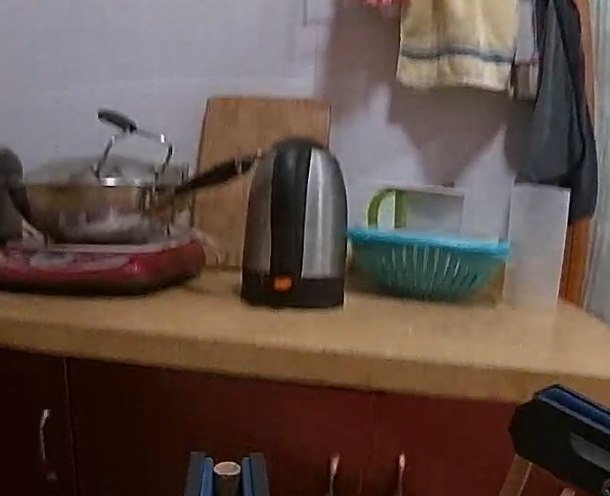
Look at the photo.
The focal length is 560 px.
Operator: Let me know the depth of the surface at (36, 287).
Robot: approximately 725 mm
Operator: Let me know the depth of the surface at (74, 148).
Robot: approximately 1164 mm
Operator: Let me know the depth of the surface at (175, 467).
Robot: approximately 599 mm
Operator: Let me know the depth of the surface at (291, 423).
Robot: approximately 580 mm
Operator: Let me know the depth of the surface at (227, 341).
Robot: approximately 574 mm
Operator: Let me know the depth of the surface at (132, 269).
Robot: approximately 744 mm
